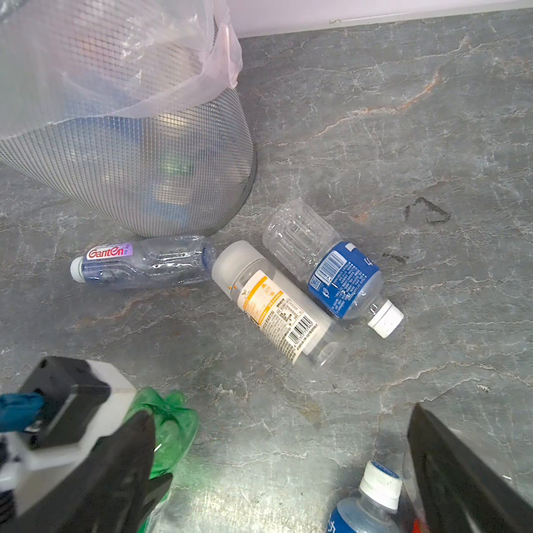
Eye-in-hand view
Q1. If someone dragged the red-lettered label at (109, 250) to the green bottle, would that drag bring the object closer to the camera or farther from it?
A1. closer

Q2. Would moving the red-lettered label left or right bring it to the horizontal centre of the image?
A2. right

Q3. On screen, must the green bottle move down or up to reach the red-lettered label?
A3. up

